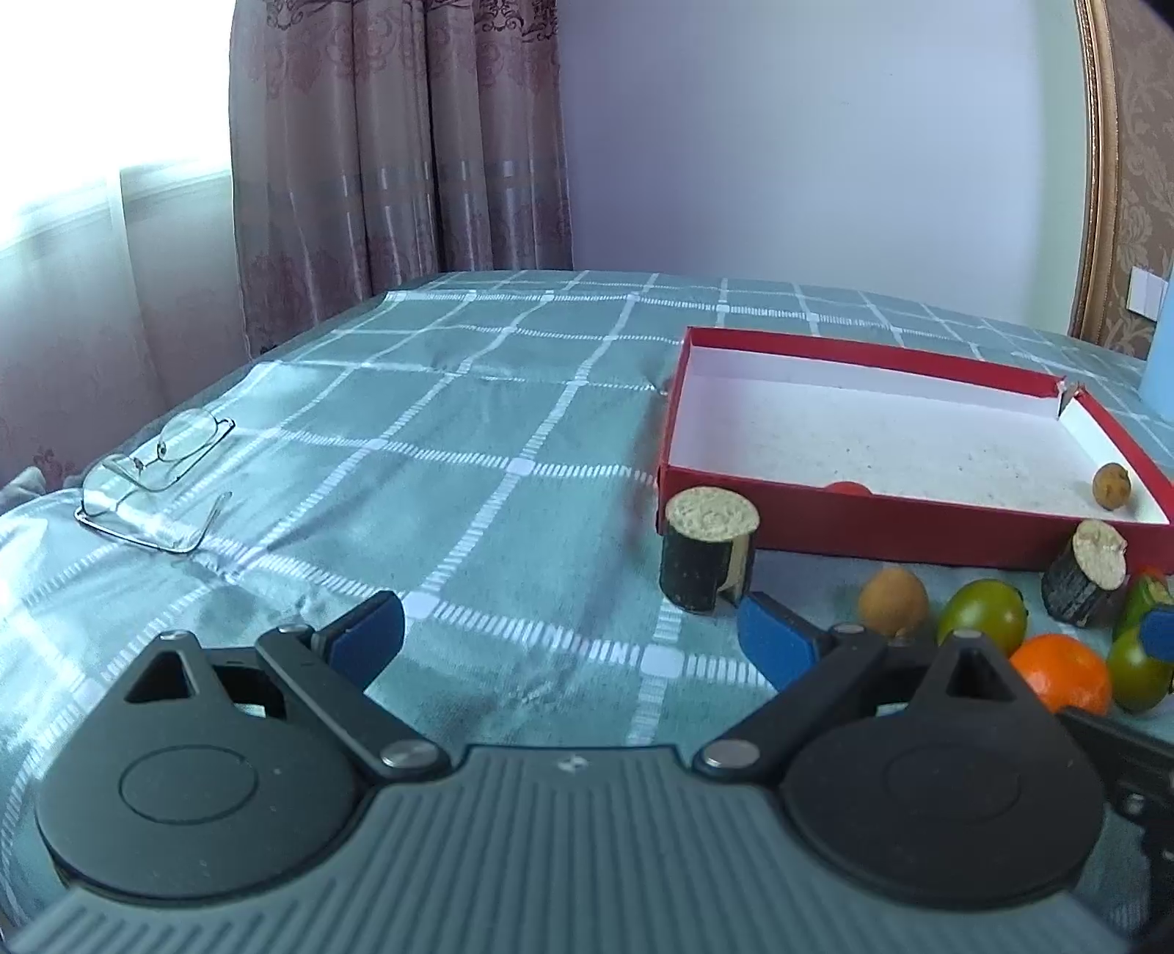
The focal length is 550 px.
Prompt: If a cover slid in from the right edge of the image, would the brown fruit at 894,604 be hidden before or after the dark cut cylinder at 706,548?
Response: before

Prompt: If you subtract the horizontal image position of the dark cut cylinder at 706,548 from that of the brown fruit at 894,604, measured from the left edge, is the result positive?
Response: yes

